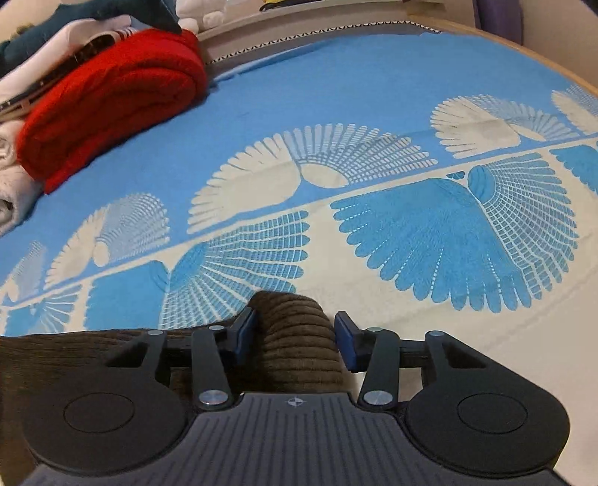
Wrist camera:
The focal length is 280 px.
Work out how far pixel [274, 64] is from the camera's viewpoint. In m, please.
about 0.624 m
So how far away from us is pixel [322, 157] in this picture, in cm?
about 30.4 cm
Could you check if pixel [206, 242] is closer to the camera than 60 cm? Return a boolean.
true
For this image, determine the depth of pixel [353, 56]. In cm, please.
about 53.8 cm
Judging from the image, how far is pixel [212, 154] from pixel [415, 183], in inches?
about 11.2 in
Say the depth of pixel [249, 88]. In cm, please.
about 53.9 cm
